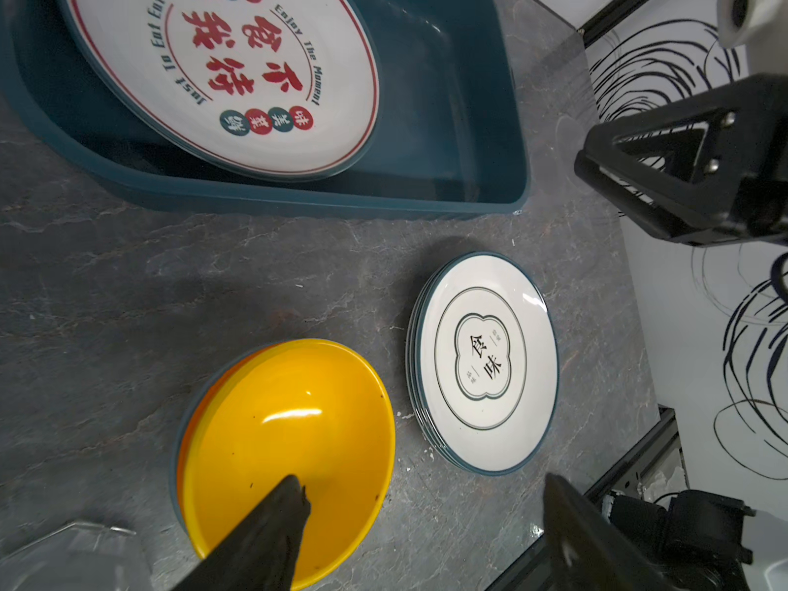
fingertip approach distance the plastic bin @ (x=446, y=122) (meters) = 0.355
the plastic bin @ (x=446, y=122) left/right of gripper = right
